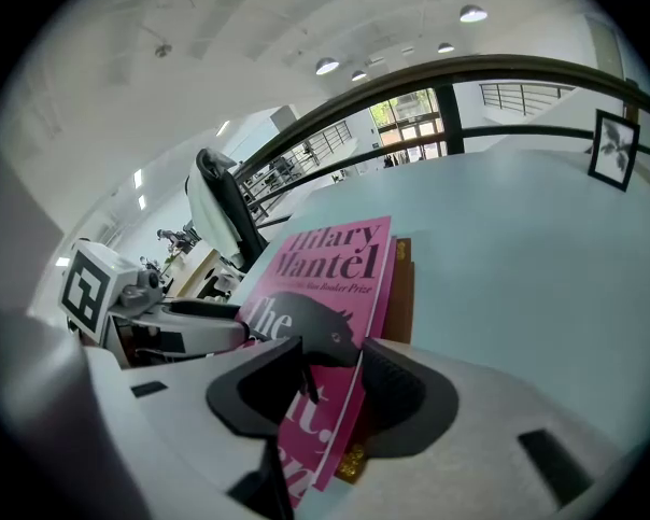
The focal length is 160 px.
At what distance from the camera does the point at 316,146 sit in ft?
14.961

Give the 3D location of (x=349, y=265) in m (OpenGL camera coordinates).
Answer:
(0.021, -0.005, -0.136)

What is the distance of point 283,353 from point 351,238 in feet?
0.362

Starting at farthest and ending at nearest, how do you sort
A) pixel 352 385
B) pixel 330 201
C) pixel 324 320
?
pixel 330 201
pixel 324 320
pixel 352 385

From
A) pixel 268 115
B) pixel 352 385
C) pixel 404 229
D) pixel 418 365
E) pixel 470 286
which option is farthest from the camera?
pixel 268 115

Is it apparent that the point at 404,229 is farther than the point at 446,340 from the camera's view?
Yes

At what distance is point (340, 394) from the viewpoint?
0.092 metres

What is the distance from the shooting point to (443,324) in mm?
140

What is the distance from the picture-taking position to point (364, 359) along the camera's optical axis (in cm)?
9.7

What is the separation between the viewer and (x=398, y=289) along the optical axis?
0.143 metres

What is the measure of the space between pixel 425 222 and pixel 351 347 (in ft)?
0.783

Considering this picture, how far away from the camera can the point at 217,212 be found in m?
0.612

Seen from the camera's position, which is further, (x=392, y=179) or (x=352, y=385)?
(x=392, y=179)

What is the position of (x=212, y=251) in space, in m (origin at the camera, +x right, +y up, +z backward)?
(-0.679, 0.050, -0.870)

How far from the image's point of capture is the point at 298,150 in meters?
4.399

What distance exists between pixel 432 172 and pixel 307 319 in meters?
0.438

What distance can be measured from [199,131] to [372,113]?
20.213 feet

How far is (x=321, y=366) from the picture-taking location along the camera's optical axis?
0.106 m

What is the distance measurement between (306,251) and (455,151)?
0.632 m

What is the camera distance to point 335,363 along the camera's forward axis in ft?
0.339

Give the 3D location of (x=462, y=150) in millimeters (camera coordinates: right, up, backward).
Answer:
(465, 374, -380)

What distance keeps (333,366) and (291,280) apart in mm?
86

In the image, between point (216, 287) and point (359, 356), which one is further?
point (216, 287)
